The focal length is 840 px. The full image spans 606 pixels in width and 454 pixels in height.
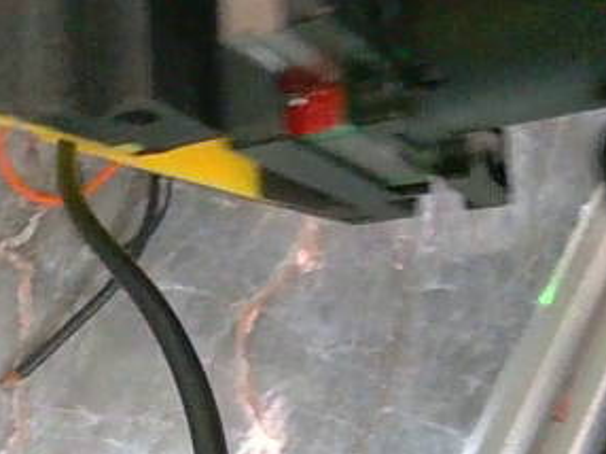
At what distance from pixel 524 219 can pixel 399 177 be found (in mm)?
155

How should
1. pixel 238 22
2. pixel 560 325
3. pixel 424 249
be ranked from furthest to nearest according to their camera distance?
1. pixel 560 325
2. pixel 424 249
3. pixel 238 22

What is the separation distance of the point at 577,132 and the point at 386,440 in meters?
0.131

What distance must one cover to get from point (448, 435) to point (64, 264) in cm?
12.6

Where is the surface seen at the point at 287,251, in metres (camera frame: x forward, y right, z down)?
(0.241, -0.005, 0.007)

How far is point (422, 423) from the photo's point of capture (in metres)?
0.251

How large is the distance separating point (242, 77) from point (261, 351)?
0.135 meters

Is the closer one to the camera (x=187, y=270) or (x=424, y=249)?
(x=187, y=270)

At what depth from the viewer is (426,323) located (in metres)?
0.259

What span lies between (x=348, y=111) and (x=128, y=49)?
0.029m

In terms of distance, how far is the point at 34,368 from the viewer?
0.201 metres

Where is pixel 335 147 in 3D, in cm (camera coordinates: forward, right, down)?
(11.6, 0.4, -1.1)

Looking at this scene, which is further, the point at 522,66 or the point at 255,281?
the point at 255,281

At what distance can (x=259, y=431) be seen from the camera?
0.227m

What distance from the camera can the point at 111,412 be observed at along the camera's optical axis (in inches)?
8.24

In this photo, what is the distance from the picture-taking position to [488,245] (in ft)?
0.901

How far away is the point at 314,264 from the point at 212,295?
0.033 meters

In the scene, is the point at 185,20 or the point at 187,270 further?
the point at 187,270

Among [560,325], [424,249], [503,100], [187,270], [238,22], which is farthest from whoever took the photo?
[560,325]

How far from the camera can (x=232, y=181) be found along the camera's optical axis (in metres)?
0.150

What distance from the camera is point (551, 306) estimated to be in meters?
0.283

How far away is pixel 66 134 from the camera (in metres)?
0.109

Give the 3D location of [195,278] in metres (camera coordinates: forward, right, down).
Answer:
(0.226, -0.030, 0.014)
